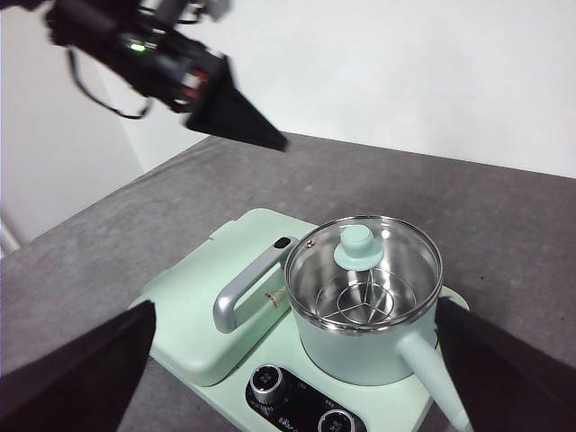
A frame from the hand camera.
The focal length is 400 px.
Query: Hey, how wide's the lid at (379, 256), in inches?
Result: About 6.0in.
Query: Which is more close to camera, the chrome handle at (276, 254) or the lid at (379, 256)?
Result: The lid.
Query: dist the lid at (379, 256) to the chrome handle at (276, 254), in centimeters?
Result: About 13.4cm.
